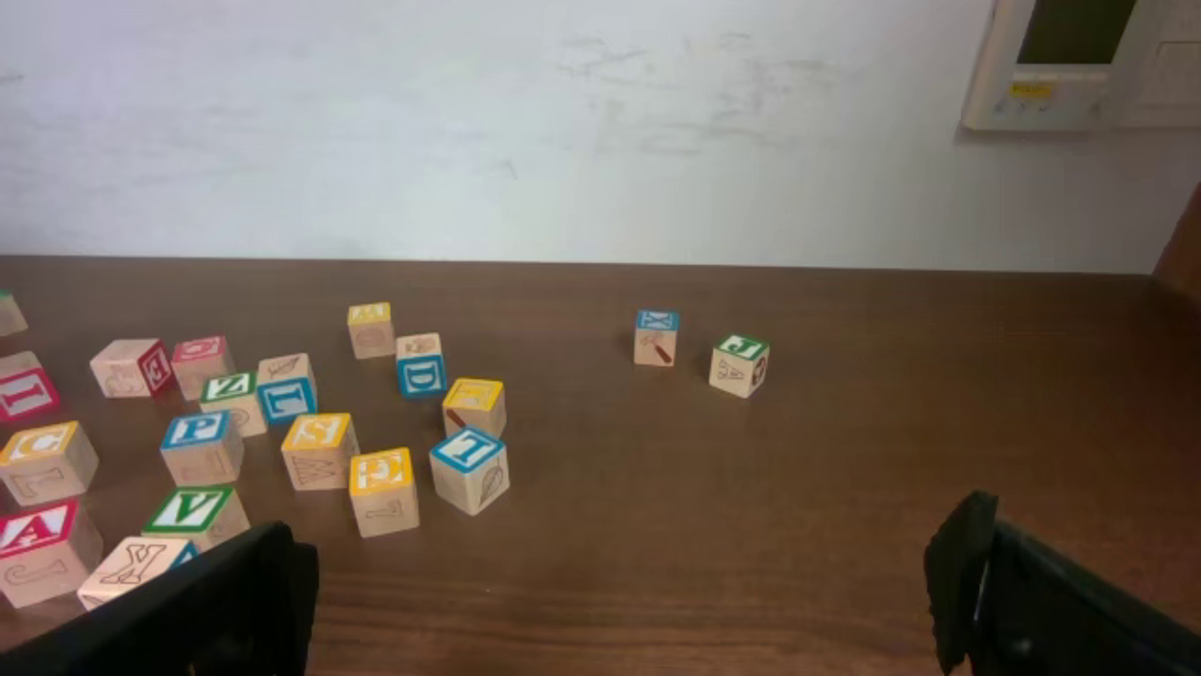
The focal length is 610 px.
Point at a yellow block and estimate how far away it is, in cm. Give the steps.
Pixel: (381, 470)
Endpoints: (351, 477), (410, 466)
Size in the image = √((410 - 351)² + (477 - 466)²) = 60 px
Real size ≈ 2.9 cm
Distance from the camera = focal length × real size / size in the image = 610 × 2.9 / 60 = 29.5 cm
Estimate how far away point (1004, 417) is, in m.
0.412
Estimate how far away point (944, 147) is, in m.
0.571
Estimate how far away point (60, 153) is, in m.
0.591
